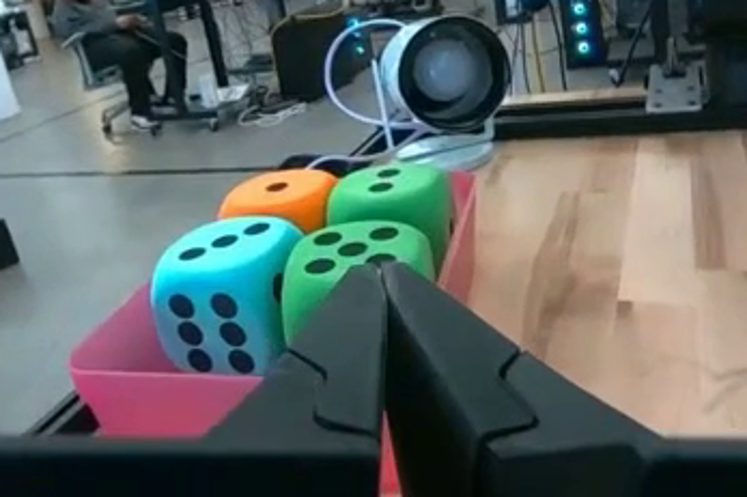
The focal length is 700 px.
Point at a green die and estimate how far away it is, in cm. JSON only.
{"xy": [358, 244], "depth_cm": 39.2}
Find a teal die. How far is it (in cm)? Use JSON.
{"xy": [218, 272], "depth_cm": 39.9}
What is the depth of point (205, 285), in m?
0.402
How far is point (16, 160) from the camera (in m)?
4.907
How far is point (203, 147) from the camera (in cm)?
427.4
